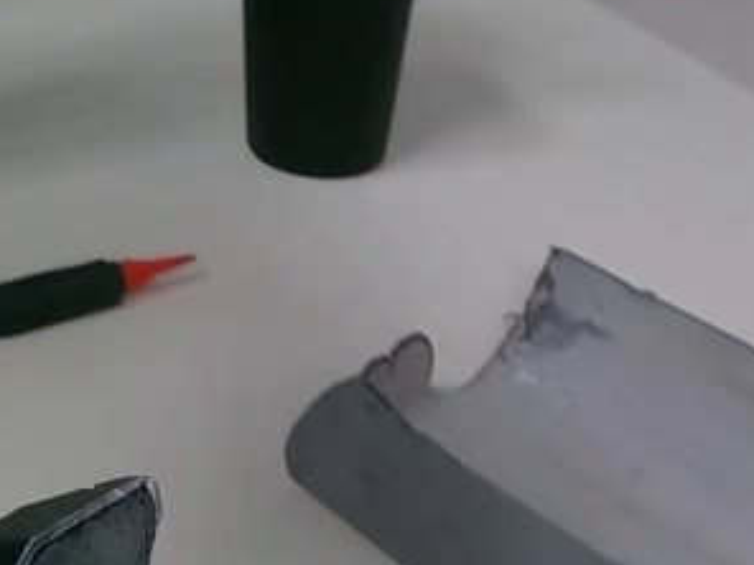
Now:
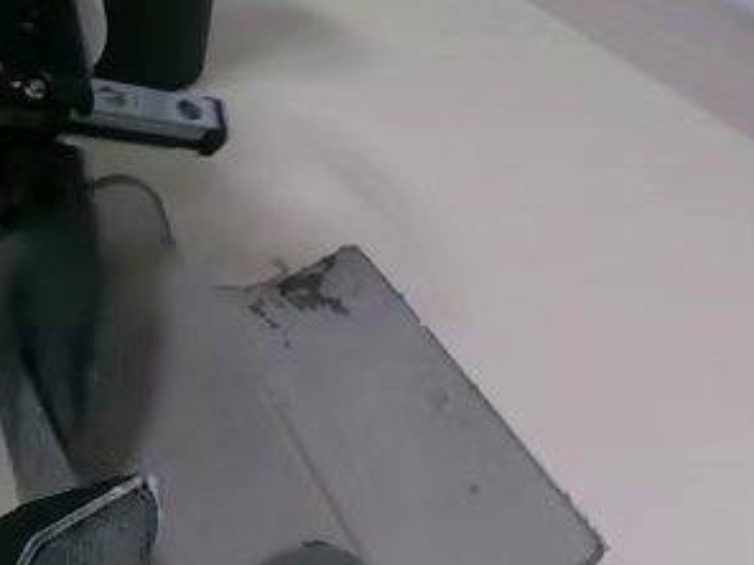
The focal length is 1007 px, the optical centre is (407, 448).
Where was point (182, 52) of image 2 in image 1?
[362, 126]
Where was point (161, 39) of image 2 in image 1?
[343, 114]
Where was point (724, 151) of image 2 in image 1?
out of view
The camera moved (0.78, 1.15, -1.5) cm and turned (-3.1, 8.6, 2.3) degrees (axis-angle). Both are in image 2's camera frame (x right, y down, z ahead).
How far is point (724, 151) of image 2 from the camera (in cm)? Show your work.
Same point in image 1: out of view, so can't triangulate
Depth: about 50.6 cm
